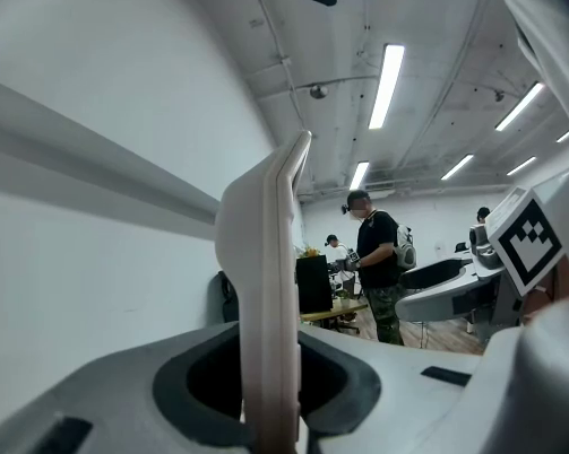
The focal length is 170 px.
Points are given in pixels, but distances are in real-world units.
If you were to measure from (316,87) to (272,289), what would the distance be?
220.9cm

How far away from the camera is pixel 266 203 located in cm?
8.4

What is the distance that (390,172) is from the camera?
4.461 m

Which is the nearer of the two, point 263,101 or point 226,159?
point 226,159

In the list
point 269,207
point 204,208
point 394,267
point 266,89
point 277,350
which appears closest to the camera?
point 277,350

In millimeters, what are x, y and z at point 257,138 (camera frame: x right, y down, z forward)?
(-259, -915, 1633)

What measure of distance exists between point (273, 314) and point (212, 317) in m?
0.917

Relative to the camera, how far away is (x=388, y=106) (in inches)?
69.66

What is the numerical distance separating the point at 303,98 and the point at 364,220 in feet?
6.370

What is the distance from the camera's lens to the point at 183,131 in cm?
54.0

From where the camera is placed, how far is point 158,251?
53.4cm

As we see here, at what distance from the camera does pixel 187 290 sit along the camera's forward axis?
25.37 inches

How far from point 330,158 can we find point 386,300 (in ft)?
10.902

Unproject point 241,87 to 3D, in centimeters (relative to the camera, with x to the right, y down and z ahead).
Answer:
(-37.1, -135.8, 136.1)

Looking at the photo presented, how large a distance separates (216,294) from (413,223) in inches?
222.77

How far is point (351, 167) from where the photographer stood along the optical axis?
419.3 cm

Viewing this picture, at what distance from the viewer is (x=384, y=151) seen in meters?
3.600

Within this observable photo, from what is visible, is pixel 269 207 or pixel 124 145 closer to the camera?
pixel 269 207

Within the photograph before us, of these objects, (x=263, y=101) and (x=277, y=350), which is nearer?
(x=277, y=350)

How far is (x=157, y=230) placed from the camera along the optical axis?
54.4cm

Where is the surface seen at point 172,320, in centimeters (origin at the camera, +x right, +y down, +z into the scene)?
(-43.1, 36.7, 52.5)

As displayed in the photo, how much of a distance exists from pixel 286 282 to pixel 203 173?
70.4 cm

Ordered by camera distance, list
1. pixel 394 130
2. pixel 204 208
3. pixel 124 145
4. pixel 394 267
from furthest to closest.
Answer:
1. pixel 394 130
2. pixel 394 267
3. pixel 204 208
4. pixel 124 145
